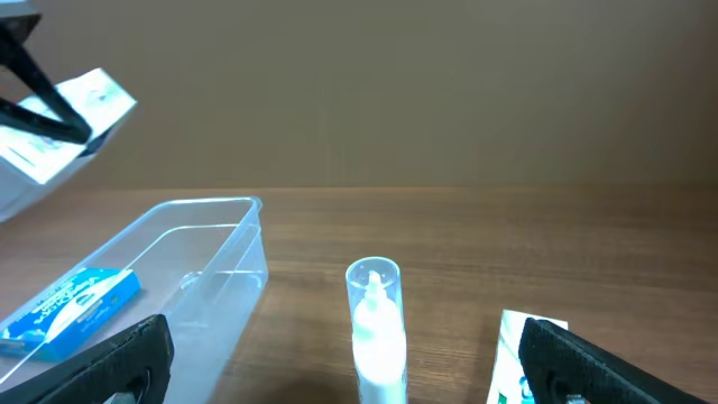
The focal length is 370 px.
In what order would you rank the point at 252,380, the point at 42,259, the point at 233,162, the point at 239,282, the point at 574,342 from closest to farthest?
the point at 574,342 < the point at 252,380 < the point at 239,282 < the point at 42,259 < the point at 233,162

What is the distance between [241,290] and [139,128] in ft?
1.656

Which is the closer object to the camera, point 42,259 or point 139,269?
point 139,269

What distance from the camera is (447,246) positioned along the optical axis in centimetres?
44.8

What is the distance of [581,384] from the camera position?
0.072m

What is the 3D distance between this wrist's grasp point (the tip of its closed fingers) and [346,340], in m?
0.251

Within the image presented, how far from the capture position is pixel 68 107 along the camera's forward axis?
0.242m

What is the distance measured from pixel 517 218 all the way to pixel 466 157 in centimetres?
13.2

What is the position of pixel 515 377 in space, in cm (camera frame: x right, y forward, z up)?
(11.7, 26.4, -12.9)

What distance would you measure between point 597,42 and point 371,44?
0.292 m

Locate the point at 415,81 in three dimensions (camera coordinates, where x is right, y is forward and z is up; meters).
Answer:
(0.088, 0.533, 0.175)

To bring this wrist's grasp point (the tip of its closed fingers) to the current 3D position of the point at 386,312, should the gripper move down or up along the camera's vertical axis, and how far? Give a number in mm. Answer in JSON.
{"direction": "down", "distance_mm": 23}

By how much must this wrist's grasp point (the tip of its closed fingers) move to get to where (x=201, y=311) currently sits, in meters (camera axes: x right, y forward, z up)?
(-0.118, 0.184, -0.050)

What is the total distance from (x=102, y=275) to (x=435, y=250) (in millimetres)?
387

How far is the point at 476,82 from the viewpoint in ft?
1.689

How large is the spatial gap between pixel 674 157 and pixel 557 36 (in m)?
0.246

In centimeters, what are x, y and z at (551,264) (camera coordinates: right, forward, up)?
(21.3, 39.3, -6.9)

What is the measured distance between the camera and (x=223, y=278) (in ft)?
1.025

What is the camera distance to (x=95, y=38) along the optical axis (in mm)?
615

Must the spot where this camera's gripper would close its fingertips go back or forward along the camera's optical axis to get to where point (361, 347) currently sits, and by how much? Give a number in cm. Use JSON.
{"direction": "forward", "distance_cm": 10.0}

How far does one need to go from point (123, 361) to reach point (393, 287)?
123 mm

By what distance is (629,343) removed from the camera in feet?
0.961

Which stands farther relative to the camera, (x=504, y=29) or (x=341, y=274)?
(x=504, y=29)

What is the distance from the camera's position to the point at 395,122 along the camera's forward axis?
0.570 m

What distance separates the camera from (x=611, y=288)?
0.351 meters

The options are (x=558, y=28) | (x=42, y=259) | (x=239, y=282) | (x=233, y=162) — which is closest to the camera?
(x=239, y=282)
